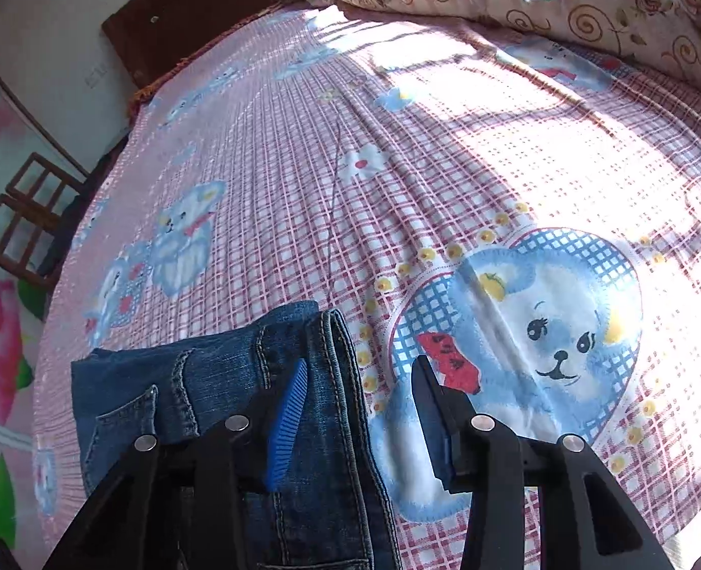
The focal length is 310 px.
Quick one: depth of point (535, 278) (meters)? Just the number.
0.154

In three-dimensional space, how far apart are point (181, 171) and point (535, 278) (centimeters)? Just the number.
48.4

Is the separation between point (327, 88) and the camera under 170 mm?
no

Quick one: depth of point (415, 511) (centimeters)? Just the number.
12.2

